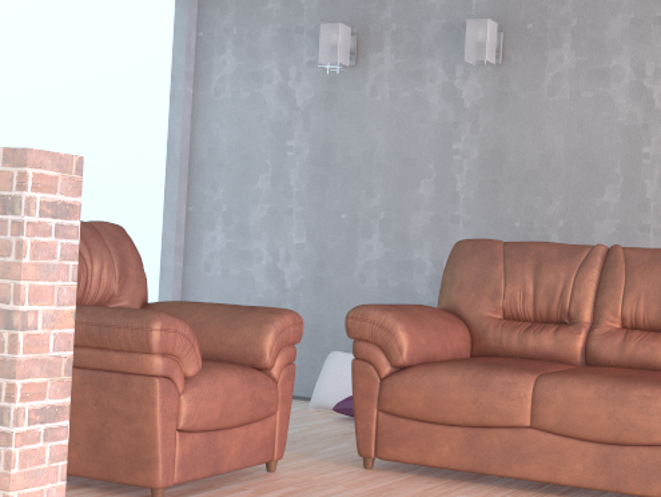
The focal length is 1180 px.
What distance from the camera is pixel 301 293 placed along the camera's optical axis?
270 inches

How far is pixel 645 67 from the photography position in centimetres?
592

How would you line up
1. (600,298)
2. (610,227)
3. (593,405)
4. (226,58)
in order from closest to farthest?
(593,405) < (600,298) < (610,227) < (226,58)

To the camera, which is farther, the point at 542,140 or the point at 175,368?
the point at 542,140

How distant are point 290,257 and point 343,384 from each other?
93cm

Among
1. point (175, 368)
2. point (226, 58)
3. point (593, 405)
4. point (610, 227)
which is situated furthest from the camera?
point (226, 58)

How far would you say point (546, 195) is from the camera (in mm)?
6152

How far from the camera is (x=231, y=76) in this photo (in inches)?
282

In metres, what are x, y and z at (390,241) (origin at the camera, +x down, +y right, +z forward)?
(-0.04, 0.34, 6.60)

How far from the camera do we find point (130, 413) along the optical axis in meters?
3.89

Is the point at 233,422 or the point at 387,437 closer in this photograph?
the point at 233,422

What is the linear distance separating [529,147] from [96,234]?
8.26 ft

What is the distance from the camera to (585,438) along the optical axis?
13.8ft

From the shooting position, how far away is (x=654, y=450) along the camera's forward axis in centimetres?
410

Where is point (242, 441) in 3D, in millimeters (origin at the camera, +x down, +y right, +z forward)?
(695, -315, 4288)

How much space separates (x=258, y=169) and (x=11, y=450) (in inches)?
164

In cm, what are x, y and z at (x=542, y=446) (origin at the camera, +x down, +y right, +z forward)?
(73, 78, 431)

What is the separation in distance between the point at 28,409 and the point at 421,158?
3.80 meters

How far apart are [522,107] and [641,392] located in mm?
2451

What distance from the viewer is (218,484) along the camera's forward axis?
4.25m

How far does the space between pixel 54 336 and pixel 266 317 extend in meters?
1.45

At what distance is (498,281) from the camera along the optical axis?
203 inches

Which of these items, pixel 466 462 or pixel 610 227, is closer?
pixel 466 462
